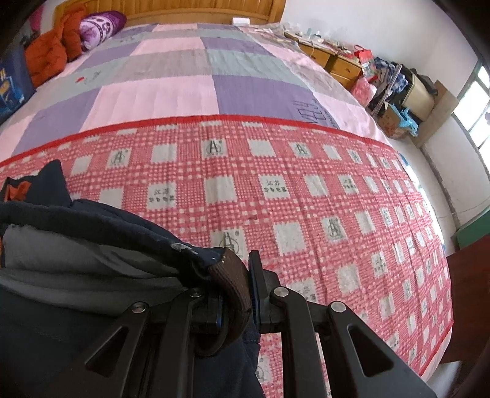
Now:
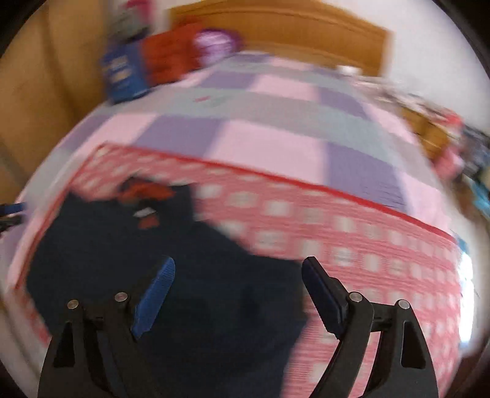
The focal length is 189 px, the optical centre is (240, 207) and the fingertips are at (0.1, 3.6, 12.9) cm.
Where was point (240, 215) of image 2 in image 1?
[121, 175]
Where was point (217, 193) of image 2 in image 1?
[92, 162]
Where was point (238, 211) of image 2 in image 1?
[118, 171]
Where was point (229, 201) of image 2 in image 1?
[108, 164]
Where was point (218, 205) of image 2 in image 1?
[95, 174]
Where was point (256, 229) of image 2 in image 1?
[143, 184]
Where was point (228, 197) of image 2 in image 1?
[106, 161]
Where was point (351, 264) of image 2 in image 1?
[286, 194]
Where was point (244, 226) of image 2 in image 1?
[127, 186]
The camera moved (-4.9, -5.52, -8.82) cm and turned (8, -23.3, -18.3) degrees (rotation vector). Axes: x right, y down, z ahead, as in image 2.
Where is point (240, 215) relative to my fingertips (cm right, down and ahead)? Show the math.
Match in image 1: (121, 175)
Lens distortion: too large to triangulate
Depth by eye ≈ 34.8 cm
Right of the camera = (x - centre x) × depth / focal length = (240 - 240) × 34.8 / 189 = 0.0 cm
Down from the camera = (y - centre y) × depth / focal length = (215 - 207) × 34.8 / 189 = 1.5 cm
Offset = (right, down, depth) - fingertips = (0.0, 1.5, 34.8) - (0.1, 3.6, 12.9) = (-0.1, -2.1, 21.9) cm
Would the fingertips close on that exact spot? no
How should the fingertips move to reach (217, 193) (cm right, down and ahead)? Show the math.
Match in image 1: (92, 162)
Lens distortion: too large to triangulate
Depth by eye ≈ 37.6 cm
Right of the camera ≈ -4.7 cm
Down from the camera ≈ -2.9 cm
Offset = (right, down, depth) - fingertips = (-4.7, -2.9, 37.6) - (0.1, 3.6, 12.9) = (-4.8, -6.5, 24.7) cm
Would the fingertips close on that exact spot? no
